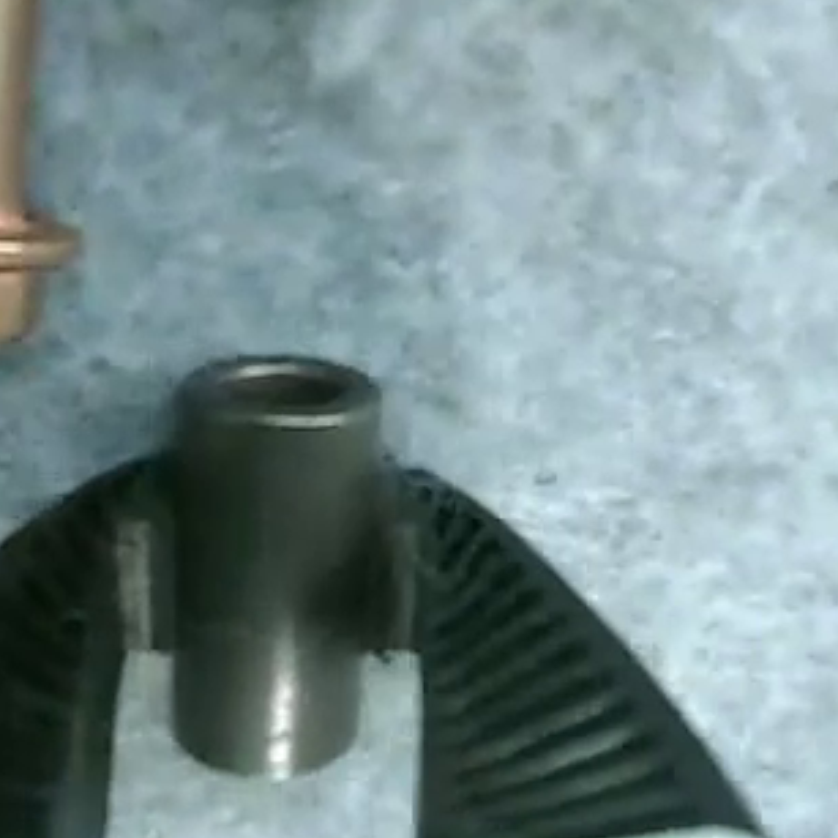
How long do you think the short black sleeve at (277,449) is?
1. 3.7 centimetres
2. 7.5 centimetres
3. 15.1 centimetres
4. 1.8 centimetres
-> 1.
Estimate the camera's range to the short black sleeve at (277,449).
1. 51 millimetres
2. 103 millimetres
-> 2.
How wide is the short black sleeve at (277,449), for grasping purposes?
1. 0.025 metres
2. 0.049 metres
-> 1.
